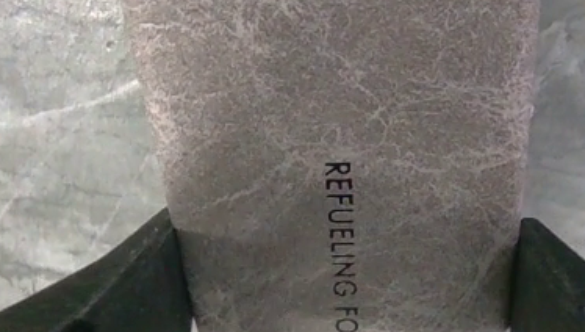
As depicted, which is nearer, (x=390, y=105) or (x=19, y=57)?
(x=390, y=105)

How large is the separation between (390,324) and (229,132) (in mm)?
52

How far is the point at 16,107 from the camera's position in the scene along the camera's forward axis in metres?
0.159

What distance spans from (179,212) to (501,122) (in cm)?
6.0

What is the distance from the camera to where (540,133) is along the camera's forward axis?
0.150 metres

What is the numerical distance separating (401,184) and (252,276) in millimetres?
35

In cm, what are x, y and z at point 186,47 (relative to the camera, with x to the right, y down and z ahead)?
(-1.6, -1.9, 10.9)

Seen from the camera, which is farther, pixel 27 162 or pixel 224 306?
pixel 27 162

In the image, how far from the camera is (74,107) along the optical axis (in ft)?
0.518

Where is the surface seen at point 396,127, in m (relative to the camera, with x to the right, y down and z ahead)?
(0.018, -0.006, 0.113)

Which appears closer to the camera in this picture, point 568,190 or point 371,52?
point 371,52

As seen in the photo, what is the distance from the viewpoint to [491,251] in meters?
0.125

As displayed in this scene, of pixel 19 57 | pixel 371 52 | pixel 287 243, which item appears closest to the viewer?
pixel 371 52

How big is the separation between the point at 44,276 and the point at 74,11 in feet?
0.246

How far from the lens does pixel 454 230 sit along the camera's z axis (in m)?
0.123

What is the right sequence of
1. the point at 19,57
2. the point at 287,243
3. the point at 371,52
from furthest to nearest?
the point at 19,57, the point at 287,243, the point at 371,52

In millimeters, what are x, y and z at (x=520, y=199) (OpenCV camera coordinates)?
(42, 6, 120)

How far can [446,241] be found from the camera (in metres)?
0.124

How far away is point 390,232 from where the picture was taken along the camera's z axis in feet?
0.408

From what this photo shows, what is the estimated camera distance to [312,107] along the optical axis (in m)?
0.112

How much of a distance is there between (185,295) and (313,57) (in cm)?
4.8

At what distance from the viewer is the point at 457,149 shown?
0.373ft
